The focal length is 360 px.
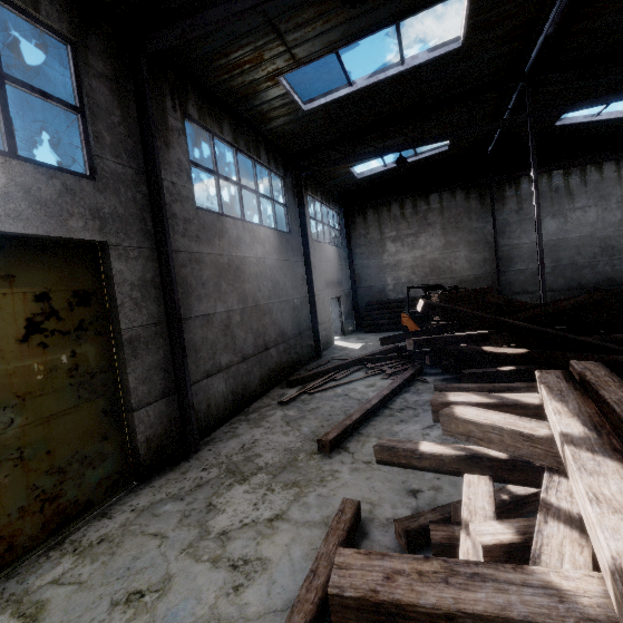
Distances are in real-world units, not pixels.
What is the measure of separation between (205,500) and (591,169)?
21811mm

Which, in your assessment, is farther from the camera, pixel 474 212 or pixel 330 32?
pixel 474 212

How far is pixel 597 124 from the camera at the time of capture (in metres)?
15.3

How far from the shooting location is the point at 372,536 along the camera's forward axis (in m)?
3.99

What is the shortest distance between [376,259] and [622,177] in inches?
481

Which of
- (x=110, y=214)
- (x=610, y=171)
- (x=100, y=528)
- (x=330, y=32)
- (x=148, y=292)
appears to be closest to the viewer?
(x=100, y=528)

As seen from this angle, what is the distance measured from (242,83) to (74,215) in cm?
585

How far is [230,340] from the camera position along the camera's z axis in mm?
8526

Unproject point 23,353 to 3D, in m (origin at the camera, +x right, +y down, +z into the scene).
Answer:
(-3.61, 0.53, 4.46)

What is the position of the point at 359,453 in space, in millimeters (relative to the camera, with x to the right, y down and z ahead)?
(800, 2358, 5970)

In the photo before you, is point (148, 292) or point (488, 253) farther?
point (488, 253)

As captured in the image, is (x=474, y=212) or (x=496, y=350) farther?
(x=474, y=212)

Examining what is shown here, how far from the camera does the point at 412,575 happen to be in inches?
58.8

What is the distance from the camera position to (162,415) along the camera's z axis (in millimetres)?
6271

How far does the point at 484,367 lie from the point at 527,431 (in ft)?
22.1

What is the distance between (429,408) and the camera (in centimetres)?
758

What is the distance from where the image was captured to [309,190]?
15.4 metres

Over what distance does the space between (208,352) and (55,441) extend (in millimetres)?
3308

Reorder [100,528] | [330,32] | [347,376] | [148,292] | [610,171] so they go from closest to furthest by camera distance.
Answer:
[100,528]
[148,292]
[330,32]
[347,376]
[610,171]

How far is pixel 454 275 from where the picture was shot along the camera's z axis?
19.9 m

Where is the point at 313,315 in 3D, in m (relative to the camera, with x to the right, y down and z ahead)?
(0.09, 0.17, 14.14)

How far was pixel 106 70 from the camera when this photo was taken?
18.9 ft

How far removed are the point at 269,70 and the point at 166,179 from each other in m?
3.98
